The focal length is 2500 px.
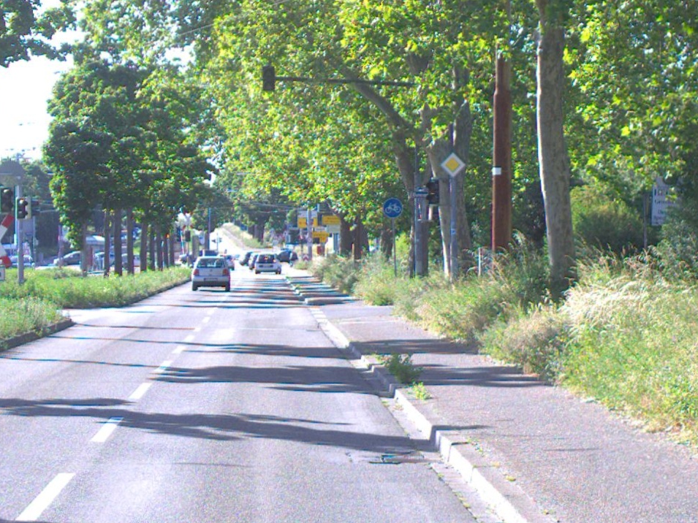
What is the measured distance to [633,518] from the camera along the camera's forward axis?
45.4 ft

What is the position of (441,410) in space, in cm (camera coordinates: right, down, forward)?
(87, 139, 2355)

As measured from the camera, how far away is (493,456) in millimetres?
18242

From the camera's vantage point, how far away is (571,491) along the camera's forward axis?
1547 cm

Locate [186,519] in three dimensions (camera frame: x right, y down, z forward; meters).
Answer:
(-0.94, 1.48, 14.38)

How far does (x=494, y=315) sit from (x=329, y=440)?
57.1 feet

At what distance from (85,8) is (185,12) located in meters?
8.01

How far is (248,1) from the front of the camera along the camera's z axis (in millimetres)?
57380

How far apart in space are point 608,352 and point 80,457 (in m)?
8.24

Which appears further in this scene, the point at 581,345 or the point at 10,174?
the point at 10,174

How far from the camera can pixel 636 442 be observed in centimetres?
1879

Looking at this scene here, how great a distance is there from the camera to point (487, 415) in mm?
22501

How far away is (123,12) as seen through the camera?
59.3 m

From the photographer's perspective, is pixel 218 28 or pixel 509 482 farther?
pixel 218 28

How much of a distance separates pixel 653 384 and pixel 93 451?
196 inches

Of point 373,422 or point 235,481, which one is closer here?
point 235,481

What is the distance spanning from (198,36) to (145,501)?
3998 centimetres

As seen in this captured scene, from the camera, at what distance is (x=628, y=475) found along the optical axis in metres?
16.4

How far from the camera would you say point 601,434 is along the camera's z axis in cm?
1997

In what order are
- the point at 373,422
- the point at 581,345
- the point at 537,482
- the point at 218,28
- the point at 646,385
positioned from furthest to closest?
the point at 218,28
the point at 581,345
the point at 373,422
the point at 646,385
the point at 537,482

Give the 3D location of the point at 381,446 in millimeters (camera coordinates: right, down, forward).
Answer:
(269, 1510, 20528)

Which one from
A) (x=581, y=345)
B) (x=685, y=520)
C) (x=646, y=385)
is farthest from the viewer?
(x=581, y=345)

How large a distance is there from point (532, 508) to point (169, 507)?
87.7 inches
